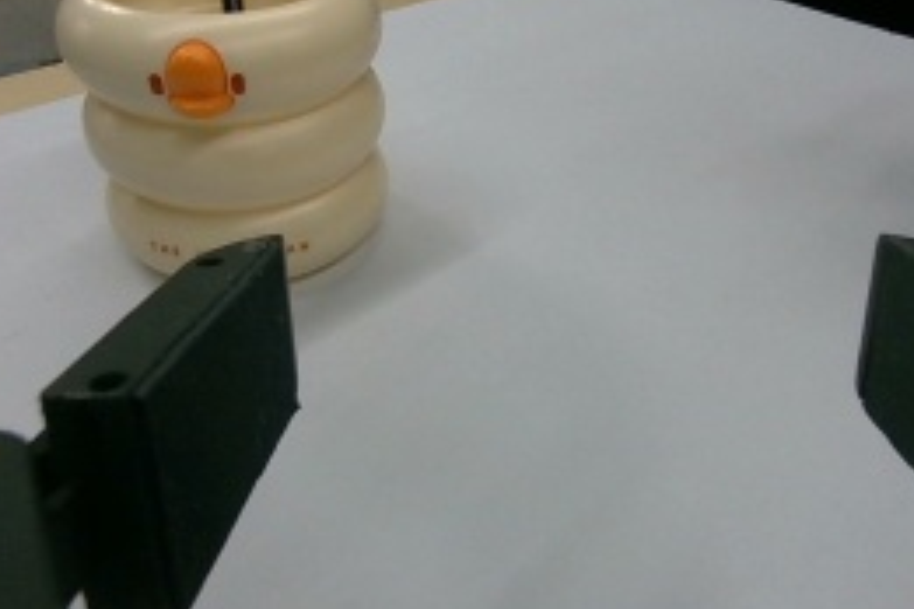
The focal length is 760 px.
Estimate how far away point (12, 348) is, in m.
0.238
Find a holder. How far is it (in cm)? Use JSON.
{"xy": [218, 110], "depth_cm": 22.0}
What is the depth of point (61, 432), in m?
0.063
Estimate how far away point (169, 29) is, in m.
0.216
